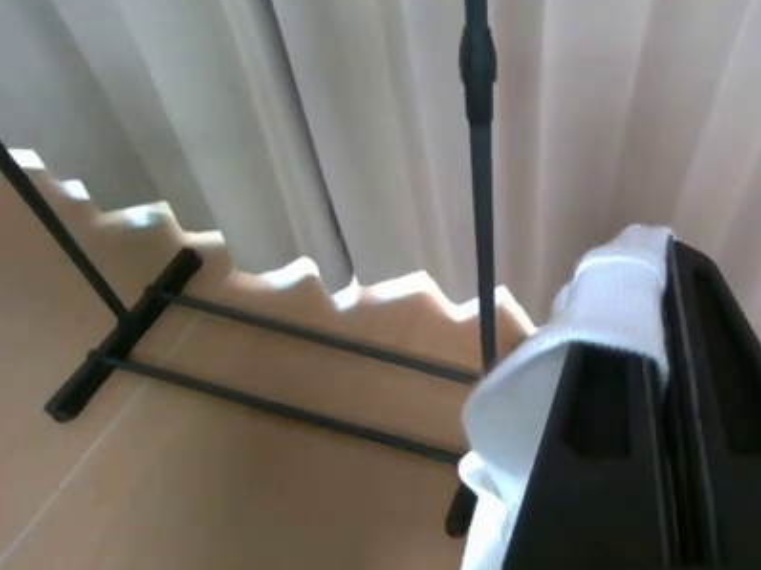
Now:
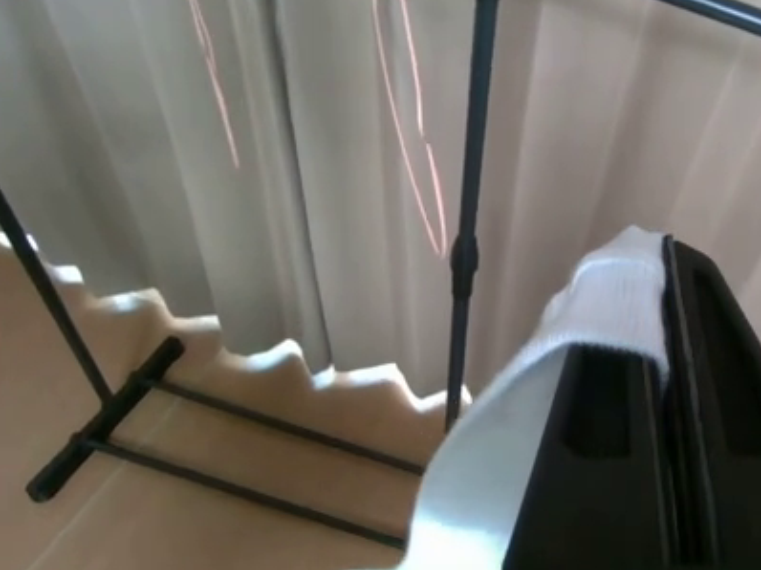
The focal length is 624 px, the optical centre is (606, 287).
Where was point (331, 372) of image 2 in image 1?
[357, 284]
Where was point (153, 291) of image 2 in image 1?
[164, 204]
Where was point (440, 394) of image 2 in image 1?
[474, 301]
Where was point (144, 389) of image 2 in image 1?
[162, 303]
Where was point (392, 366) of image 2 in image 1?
[423, 274]
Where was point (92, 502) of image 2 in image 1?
[117, 422]
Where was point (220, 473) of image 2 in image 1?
[249, 388]
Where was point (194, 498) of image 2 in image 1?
[222, 415]
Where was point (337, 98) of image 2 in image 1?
out of view
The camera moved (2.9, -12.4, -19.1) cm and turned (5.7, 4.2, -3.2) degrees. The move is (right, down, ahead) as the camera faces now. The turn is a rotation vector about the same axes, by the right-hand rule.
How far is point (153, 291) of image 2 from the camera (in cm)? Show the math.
Same point in image 1: (164, 204)
Lens distortion: too large to triangulate
Depth by eye ~ 149.1 cm
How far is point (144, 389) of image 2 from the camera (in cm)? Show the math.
Same point in image 1: (162, 303)
Lens distortion: too large to triangulate
Depth by eye ~ 137.7 cm
